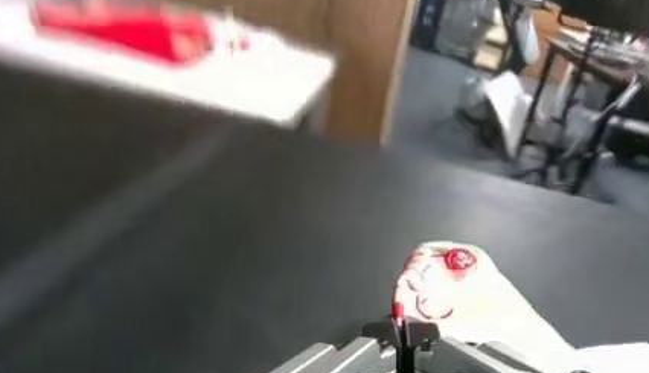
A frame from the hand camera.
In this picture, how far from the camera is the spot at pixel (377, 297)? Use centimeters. 34.0 cm.
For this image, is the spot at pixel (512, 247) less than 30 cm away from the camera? No.
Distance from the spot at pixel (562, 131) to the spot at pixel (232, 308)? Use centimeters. 213.0 cm.
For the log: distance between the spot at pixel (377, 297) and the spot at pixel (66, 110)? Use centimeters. 38.9 cm.
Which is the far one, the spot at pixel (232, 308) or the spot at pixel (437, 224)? The spot at pixel (437, 224).
